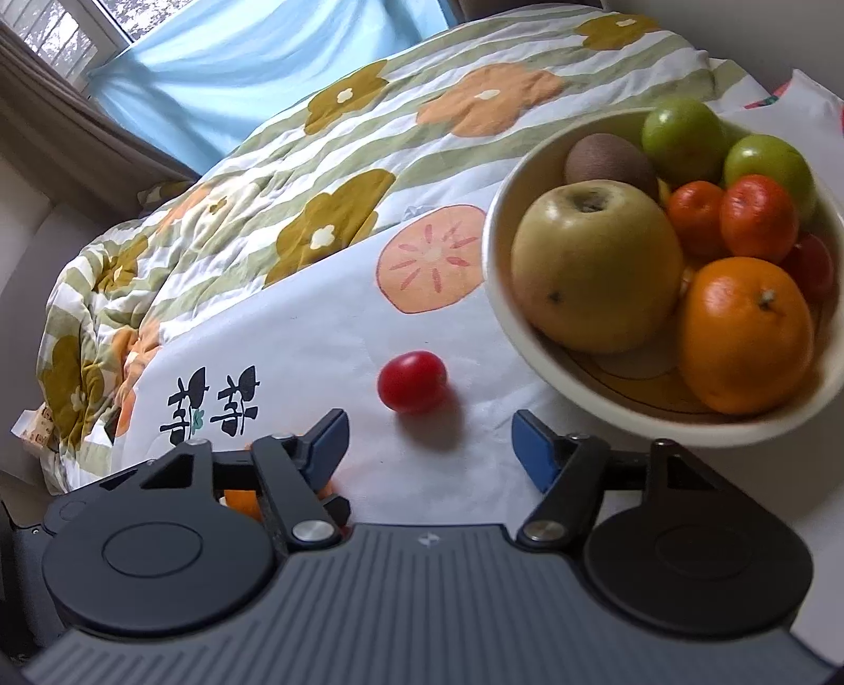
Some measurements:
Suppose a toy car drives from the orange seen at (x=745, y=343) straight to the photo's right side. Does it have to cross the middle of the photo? No.
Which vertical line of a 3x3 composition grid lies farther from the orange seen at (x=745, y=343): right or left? Left.
